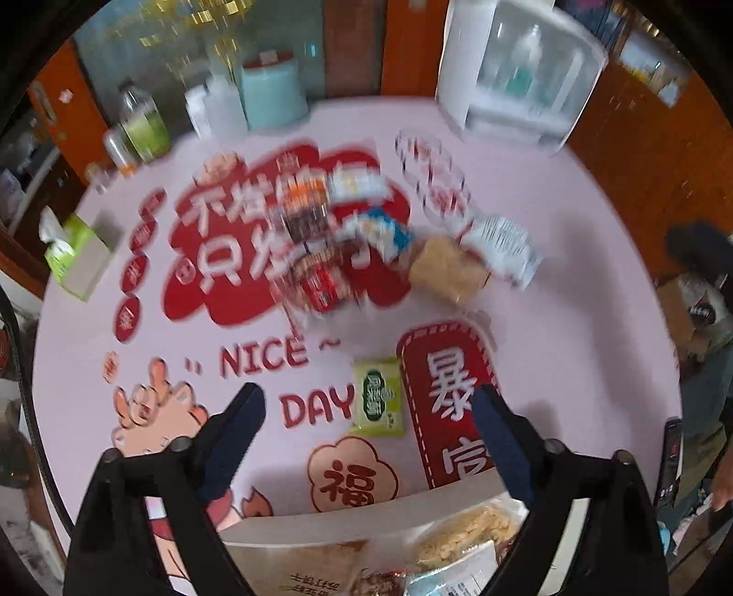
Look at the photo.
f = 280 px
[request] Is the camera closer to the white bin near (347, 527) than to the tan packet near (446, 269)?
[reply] yes
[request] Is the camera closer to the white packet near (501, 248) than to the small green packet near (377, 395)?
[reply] no
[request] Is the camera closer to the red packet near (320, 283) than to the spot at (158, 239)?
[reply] yes
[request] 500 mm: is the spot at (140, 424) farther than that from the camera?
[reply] no
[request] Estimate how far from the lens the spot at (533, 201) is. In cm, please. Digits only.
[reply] 35.7
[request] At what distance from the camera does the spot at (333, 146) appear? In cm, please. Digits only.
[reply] 37.9
